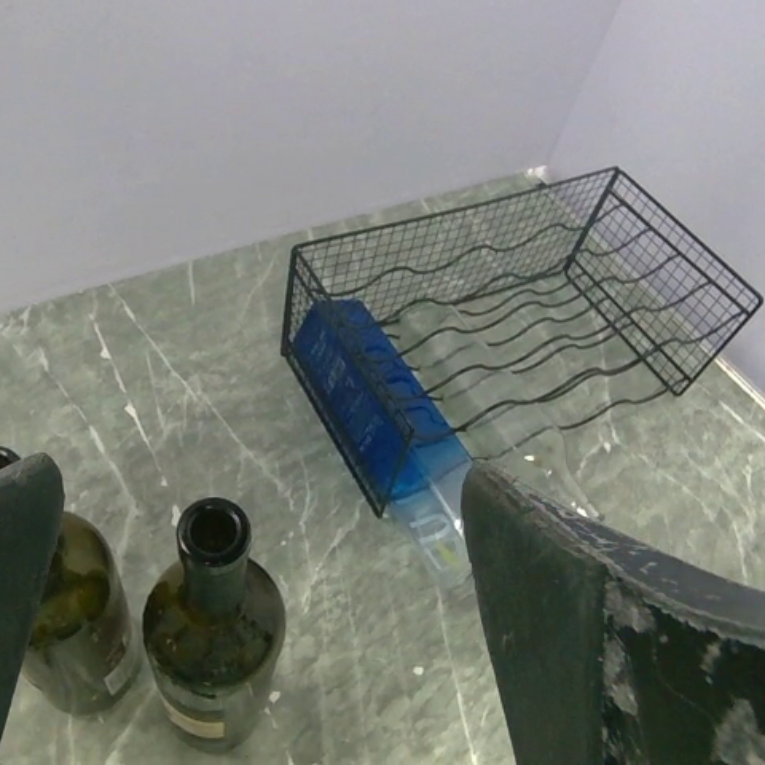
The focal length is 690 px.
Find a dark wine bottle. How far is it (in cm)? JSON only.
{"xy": [212, 622], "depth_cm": 31.9}
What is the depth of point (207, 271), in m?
0.761
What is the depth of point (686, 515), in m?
0.630
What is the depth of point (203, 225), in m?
0.747
